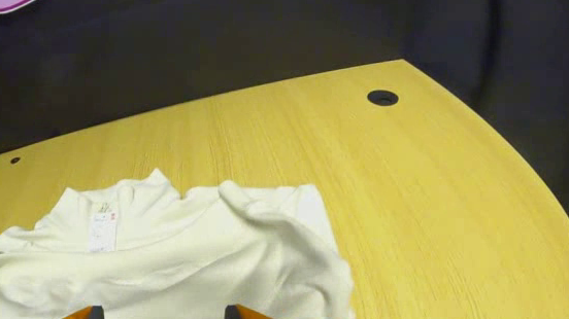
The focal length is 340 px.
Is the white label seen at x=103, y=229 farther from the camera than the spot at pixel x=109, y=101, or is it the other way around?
The more distant is the spot at pixel x=109, y=101.
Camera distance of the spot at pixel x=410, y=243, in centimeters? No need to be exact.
Roughly 33 cm from the viewpoint.
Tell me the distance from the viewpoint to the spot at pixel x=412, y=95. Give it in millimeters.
That's 564 mm.
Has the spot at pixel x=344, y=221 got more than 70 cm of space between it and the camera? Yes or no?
No.
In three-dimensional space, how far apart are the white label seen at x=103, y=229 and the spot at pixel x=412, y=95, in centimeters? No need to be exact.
I'd say 56 cm.
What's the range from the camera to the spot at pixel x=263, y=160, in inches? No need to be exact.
Roughly 18 in.
